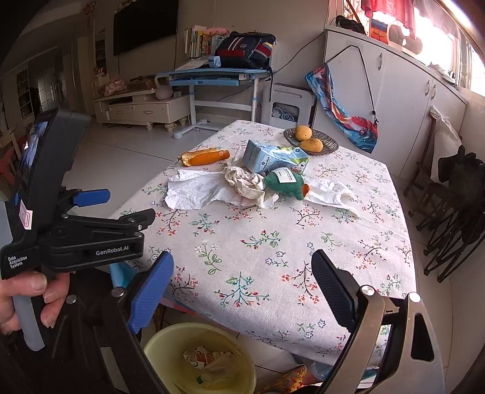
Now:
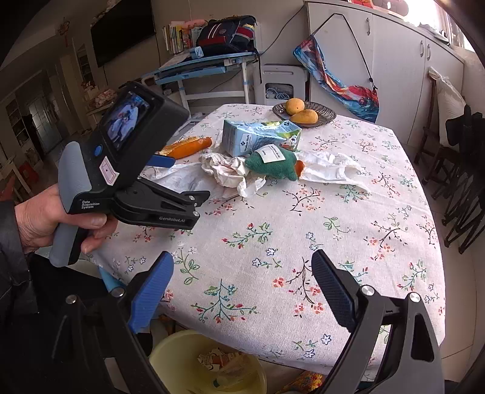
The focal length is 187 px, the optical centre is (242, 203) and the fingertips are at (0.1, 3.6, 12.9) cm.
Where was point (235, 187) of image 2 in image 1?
[254, 199]
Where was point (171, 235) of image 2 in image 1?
[195, 232]
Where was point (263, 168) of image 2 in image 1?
[278, 186]
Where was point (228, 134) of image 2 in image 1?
[251, 152]
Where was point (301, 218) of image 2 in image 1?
[304, 230]
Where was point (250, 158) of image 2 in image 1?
[268, 176]
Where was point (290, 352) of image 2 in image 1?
[294, 332]
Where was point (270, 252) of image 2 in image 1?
[279, 254]
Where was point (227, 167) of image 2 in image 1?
[248, 181]
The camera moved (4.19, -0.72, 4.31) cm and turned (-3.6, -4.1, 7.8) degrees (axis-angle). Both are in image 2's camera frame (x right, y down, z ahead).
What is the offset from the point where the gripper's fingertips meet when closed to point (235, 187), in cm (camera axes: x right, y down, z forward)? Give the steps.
Match in image 1: (254, 199)
Lens distortion: small
With the camera's turn undone = (254, 199) rotated by (3.6, 4.1, -7.8) degrees = (266, 185)
Shift in x = 266 - 235 = 31 px
Pixels from centre = 266 - 242 = 24 px
Depth = (focal length * move right - pixels from centre * move ahead) / shift = (187 * 4.19 - 24 * 4.31) / 31 = (783.53 - 103.44) / 31 = 680.09 / 31 = 21.9 cm
Right of the camera = (x - centre x) * depth / focal length = (235 - 242) * 21.9 / 187 = -0.8 cm
Down from the camera = (y - centre y) * depth / focal length = (187 - 203) * 21.9 / 187 = -1.9 cm
Offset = (right, down, depth) - fingertips = (-0.8, -1.9, 21.9) - (0.1, 3.6, 12.9) = (-0.9, -5.5, 9.0) cm
Would the fingertips close on that exact spot? no
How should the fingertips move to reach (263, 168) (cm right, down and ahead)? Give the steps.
Match in image 1: (278, 186)
Lens distortion: small
With the camera's turn undone = (278, 186) rotated by (3.6, 4.1, -7.8) degrees = (289, 168)
Shift in x = 289 - 263 = 26 px
Pixels from centre = 289 - 242 = 47 px
Depth = (focal length * move right - pixels from centre * move ahead) / shift = (187 * 4.19 - 47 * 4.31) / 26 = (783.53 - 202.57) / 26 = 580.96 / 26 = 22.3 cm
Right of the camera = (x - centre x) * depth / focal length = (263 - 242) * 22.3 / 187 = 2.5 cm
Down from the camera = (y - centre y) * depth / focal length = (168 - 203) * 22.3 / 187 = -4.2 cm
Offset = (right, down, depth) - fingertips = (2.5, -4.2, 22.3) - (0.1, 3.6, 12.9) = (2.4, -7.8, 9.4) cm
Would the fingertips close on that exact spot? no
